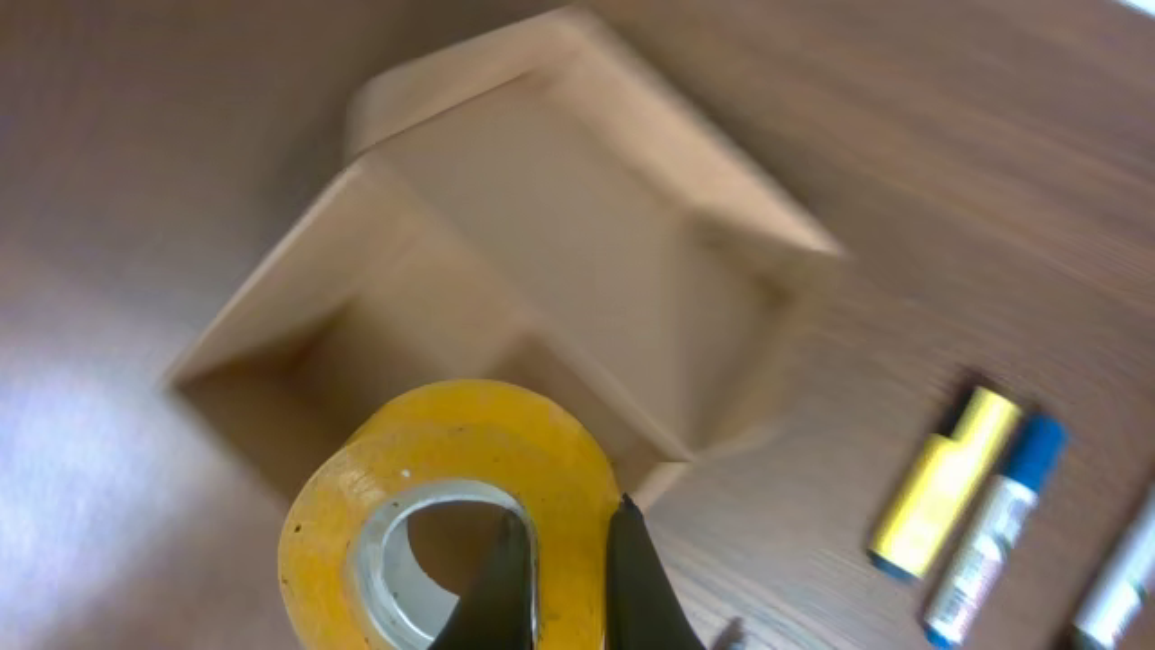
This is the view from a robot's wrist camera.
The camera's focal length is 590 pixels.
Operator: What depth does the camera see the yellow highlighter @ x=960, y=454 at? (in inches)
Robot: 12 in
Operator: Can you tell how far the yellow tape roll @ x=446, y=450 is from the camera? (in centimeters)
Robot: 9 cm
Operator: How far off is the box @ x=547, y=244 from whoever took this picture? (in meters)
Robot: 0.27 m
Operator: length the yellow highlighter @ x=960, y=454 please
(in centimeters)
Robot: 12 cm
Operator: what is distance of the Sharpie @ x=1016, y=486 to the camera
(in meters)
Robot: 0.32 m
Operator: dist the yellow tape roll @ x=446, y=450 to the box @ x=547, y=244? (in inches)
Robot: 8 in
